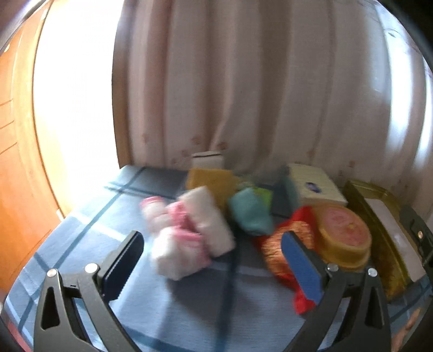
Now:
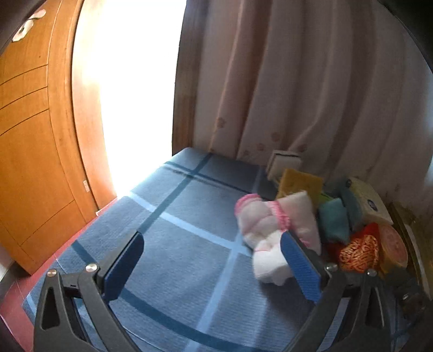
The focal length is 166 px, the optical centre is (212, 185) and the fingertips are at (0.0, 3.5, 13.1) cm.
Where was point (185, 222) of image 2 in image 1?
[110, 229]
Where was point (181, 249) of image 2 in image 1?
[102, 251]
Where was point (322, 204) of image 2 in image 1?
[231, 196]
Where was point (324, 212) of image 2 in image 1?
[234, 205]
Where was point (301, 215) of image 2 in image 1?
[198, 210]
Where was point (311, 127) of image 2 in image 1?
[224, 123]
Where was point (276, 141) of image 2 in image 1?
[198, 144]
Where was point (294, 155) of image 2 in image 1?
[214, 154]
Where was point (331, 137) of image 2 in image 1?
[253, 127]
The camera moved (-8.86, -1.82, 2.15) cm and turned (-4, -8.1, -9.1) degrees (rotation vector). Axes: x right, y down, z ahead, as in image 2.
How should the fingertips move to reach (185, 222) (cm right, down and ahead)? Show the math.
In image 1: (110, 229)
Lens distortion: too large to triangulate
Depth by eye ≈ 19.5 cm
Right of the camera = (x - centre x) · depth / focal length = (185 - 212) · 19.5 / 166 = -3.2 cm
Down from the camera = (y - centre y) · depth / focal length = (222 - 185) · 19.5 / 166 = 4.3 cm
From the fingertips = (right, down, depth) - fingertips = (-3.2, 4.3, 19.5) - (0.0, 3.5, 13.1) = (-3.2, 0.8, 6.4) cm
Is that point where the fingertips would close? no
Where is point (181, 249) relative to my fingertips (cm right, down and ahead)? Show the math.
In image 1: (102, 251)
Lens distortion: too large to triangulate
Depth by eye ≈ 16.4 cm
Right of the camera ≈ -3.3 cm
Down from the camera ≈ 6.8 cm
From the fingertips = (right, down, depth) - fingertips = (-3.3, 6.8, 16.4) - (0.0, 3.5, 13.1) = (-3.3, 3.3, 3.3) cm
Is that point where the fingertips would close? no
